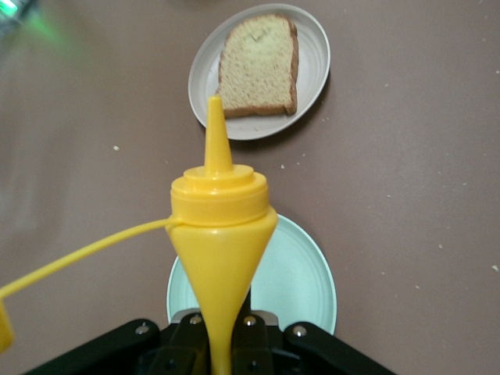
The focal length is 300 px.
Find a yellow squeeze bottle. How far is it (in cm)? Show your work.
Position in the image: (224, 212)
Endpoints: (176, 249), (276, 217)
Apparent size = √((276 − 176)² + (249 − 217)²) = 105 px
True size ≈ 4.0 cm
Distance = focal length × true size / apparent size = 300 × 4.0 / 105 = 11.4 cm
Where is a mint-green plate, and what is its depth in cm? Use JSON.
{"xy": [292, 284], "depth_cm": 33.3}
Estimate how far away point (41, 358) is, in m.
0.438
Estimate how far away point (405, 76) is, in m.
0.352
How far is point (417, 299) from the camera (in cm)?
29.2
